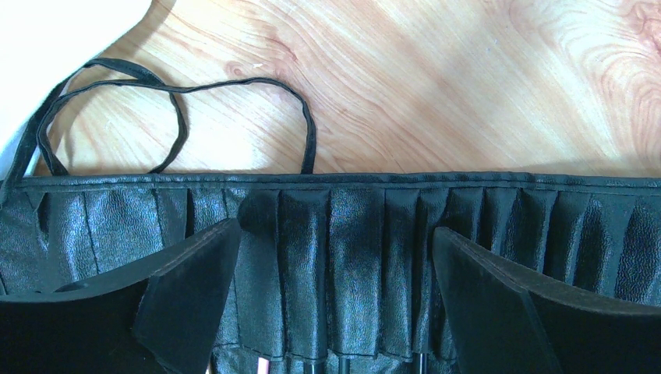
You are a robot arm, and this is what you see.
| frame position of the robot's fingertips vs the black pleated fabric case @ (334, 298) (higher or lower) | higher |
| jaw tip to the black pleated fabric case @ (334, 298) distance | 0.03 meters |
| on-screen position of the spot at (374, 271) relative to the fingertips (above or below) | below |
